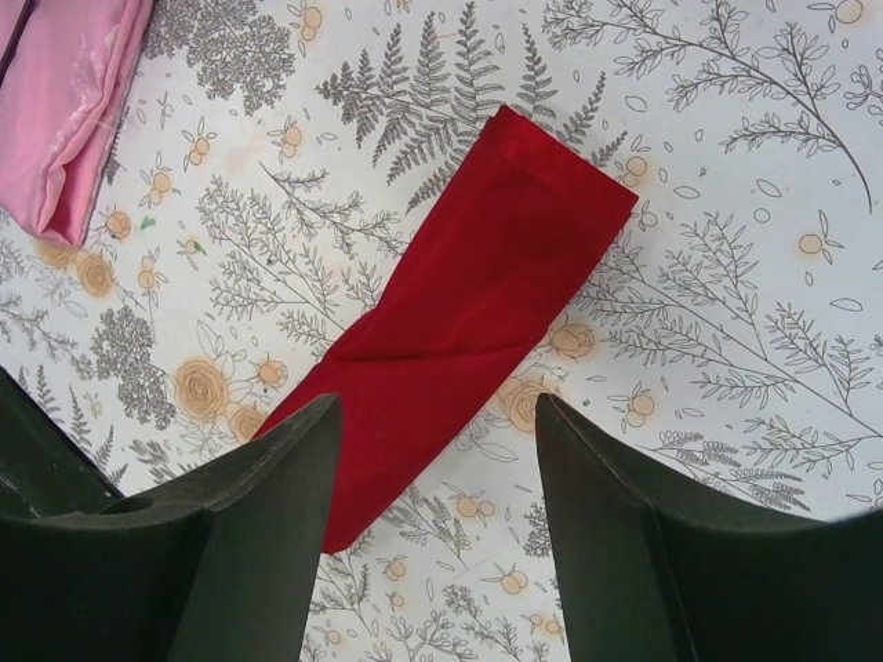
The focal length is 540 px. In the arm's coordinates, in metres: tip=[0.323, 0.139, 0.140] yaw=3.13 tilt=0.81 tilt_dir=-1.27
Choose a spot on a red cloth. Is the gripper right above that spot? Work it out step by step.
Red cloth: pixel (526, 219)
Where the gripper would land: (514, 352)
Error right in the image ~ 0.009 m
Error up in the image ~ 0.058 m
Image right, in the arm's axes = (cos(yaw), sin(yaw)) = (cos(3.13), sin(3.13)) = (-1.000, 0.012)
Image up, in the arm's axes = (-sin(yaw), cos(yaw)) = (-0.012, -1.000)
Move = error right * image right + error up * image up = 0.009 * (-1.000, 0.012) + 0.058 * (-0.012, -1.000) = (-0.010, -0.058) m
New position = tip + move = (0.323, 0.139) + (-0.010, -0.058) = (0.313, 0.081) m
Length of the move = sqrt((-0.010)**2 + (-0.058)**2) = 0.059 m
Lined up (within 0.02 m)? 0.059 >= 0.02, so no
